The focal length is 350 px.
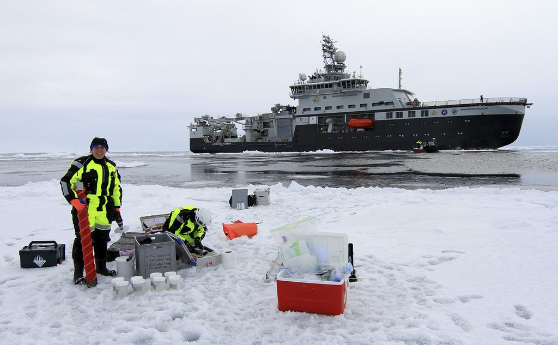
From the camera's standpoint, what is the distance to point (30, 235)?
5781 millimetres

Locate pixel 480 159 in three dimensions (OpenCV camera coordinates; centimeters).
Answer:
(1408, -88, 2478)

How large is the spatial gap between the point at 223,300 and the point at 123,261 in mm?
1272

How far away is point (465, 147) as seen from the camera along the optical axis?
130 ft

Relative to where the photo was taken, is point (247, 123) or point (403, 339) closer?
point (403, 339)

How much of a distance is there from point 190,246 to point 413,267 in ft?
8.82

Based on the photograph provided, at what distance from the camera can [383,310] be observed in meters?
3.04

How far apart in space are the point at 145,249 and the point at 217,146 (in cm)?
5018

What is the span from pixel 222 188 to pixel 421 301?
9.09 m

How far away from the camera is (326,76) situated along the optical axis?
45312 millimetres

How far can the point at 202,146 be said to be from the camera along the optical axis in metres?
54.3

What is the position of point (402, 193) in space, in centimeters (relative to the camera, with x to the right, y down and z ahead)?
(321, 54, 922)

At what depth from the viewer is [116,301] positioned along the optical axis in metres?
3.29

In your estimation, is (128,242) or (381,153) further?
(381,153)

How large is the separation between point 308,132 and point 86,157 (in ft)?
141

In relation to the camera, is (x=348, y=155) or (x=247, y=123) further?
(x=247, y=123)

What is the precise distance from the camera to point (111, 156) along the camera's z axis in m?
67.3

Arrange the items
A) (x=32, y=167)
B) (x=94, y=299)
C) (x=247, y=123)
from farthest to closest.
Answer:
1. (x=247, y=123)
2. (x=32, y=167)
3. (x=94, y=299)

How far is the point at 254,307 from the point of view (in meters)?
3.17

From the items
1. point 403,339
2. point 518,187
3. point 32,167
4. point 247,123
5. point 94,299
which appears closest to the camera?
point 403,339

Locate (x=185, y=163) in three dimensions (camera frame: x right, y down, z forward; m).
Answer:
(-8.13, -0.76, 30.83)

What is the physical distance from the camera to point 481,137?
128 feet

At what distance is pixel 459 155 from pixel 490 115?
11.0 m
